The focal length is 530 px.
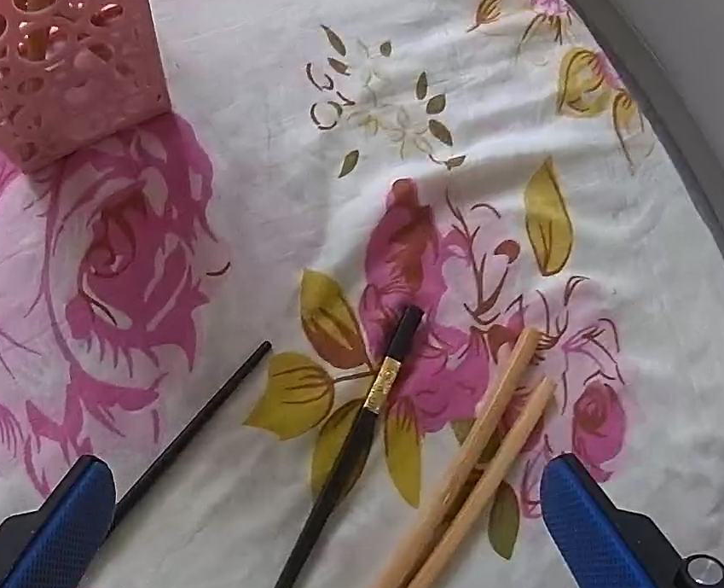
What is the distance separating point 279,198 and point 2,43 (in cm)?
11.5

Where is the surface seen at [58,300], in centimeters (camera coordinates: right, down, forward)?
(-11.2, 0.2, 17.2)

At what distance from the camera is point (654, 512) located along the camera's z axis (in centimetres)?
19.9

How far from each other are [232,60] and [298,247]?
89 millimetres

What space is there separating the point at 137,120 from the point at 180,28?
0.052m

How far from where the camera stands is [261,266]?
189mm

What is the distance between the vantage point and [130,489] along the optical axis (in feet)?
0.531

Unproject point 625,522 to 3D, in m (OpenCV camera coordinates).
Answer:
(0.049, 0.041, 0.081)

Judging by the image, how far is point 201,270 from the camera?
185 millimetres

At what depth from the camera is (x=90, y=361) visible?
17.0 cm

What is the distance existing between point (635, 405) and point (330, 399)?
13.5cm

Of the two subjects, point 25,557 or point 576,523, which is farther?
point 576,523

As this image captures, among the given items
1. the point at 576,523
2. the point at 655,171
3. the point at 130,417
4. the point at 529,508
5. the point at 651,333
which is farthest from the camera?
the point at 655,171

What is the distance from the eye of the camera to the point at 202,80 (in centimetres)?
20.0

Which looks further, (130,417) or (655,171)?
(655,171)

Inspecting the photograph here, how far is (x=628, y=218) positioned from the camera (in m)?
0.223

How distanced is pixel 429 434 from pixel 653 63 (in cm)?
64.5

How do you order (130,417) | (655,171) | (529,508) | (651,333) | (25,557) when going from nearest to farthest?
(25,557)
(130,417)
(529,508)
(651,333)
(655,171)

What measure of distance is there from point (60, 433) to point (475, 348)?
0.159 metres

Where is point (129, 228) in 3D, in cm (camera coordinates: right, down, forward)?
(-8.7, -2.5, 18.2)

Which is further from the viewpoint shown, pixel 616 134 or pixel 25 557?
pixel 616 134

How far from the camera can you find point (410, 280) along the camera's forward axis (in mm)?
198

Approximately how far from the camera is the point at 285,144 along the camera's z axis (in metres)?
0.201
